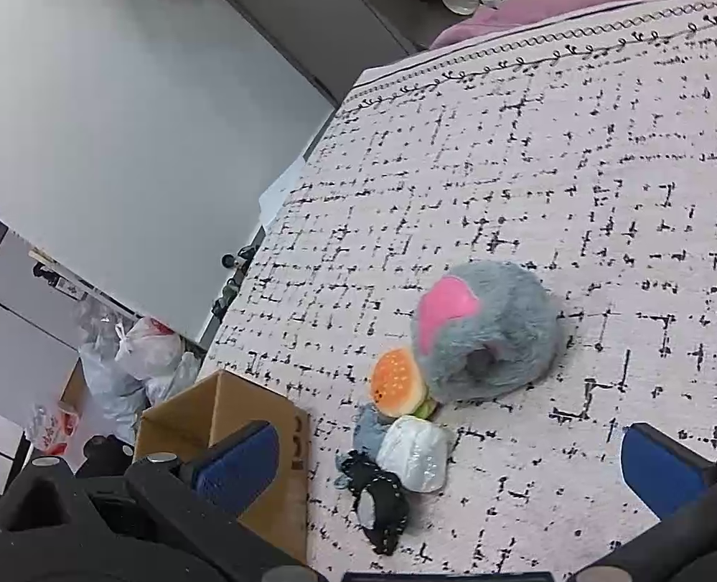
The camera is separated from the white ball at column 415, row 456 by 12.2 inches.
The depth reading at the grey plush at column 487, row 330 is 10.5 inches.
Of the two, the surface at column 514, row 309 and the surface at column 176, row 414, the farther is the surface at column 176, row 414.
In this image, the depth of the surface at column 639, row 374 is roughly 10.2 inches.
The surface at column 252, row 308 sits 23.9 inches from the camera.
